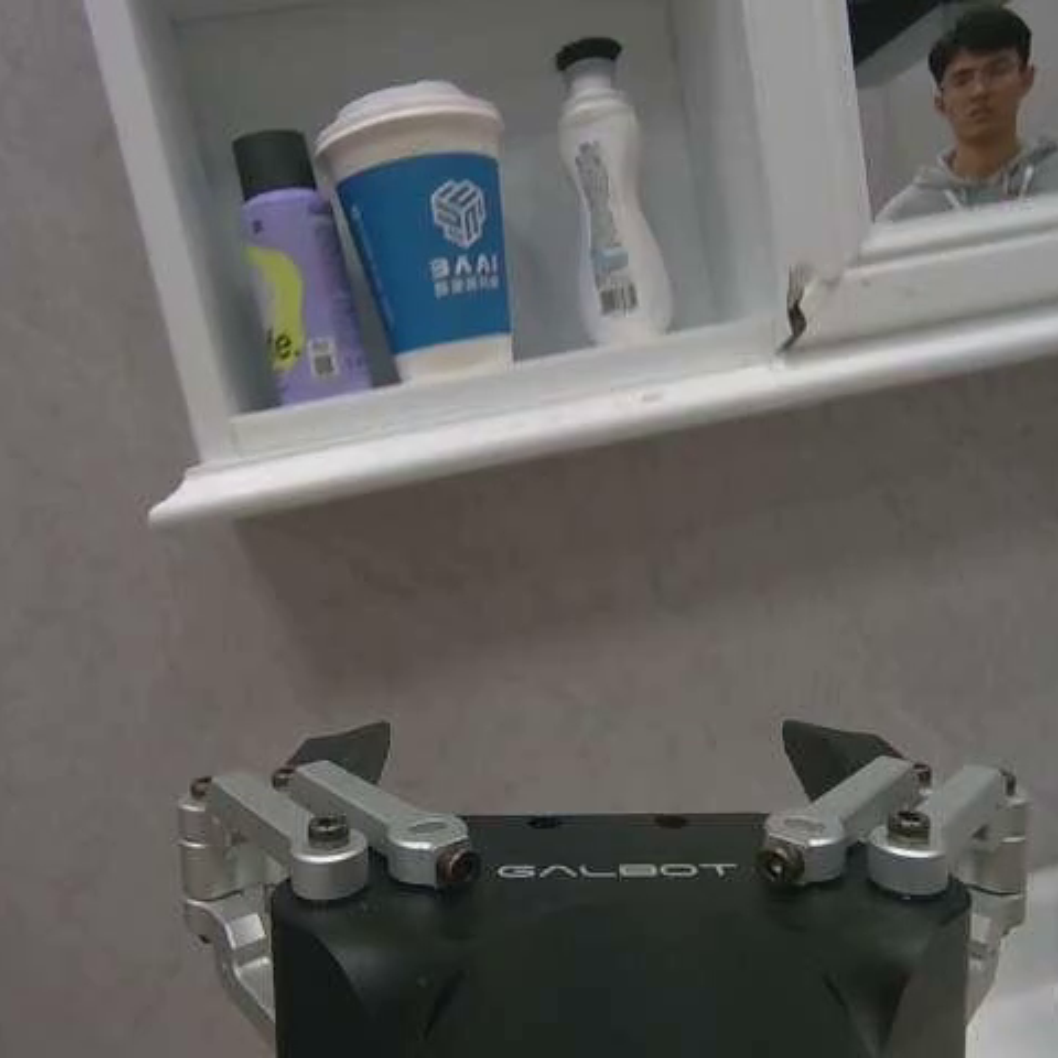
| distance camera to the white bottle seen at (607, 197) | 42.9 cm |
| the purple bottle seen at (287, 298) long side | 11.9 cm |
